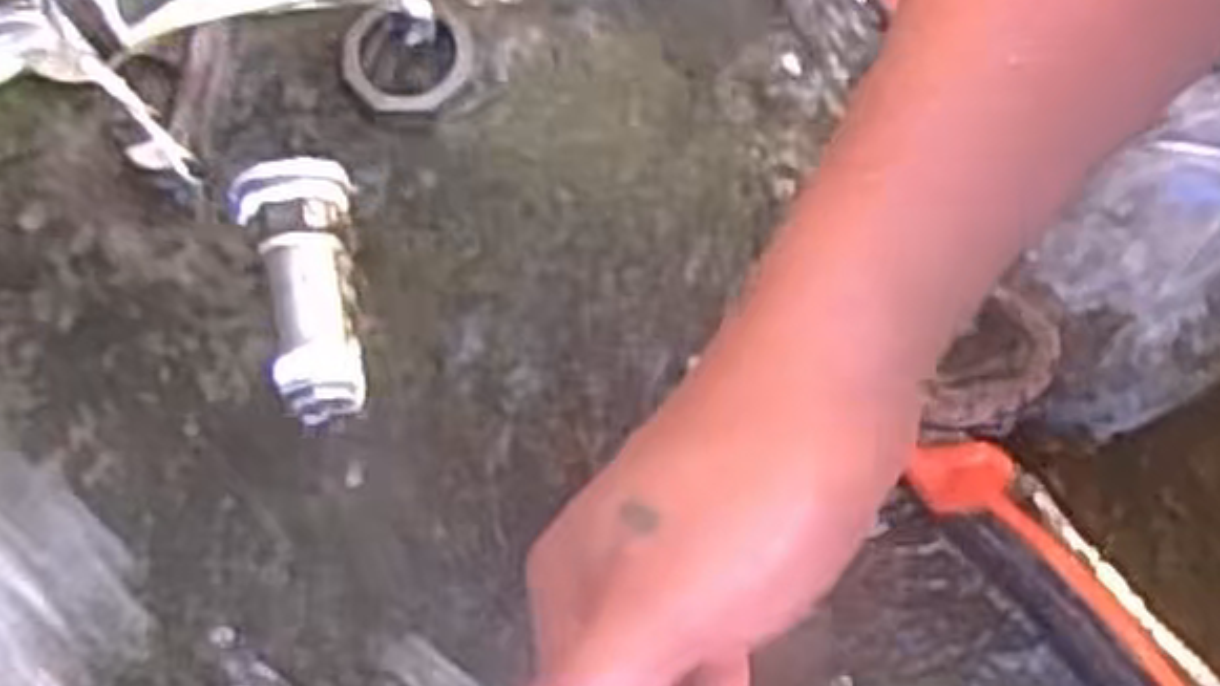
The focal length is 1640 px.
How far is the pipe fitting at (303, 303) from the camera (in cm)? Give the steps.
Edge pixels: (279, 159), (347, 419)
Actual size ~ 9.2 cm
Size in pixels = sqrt((347 - 279)**2 + (419 - 159)**2) = 269 px
Distance from the camera = focal length * actual size / size in pixels = 1640 * 9.2 / 269 = 56.1 cm
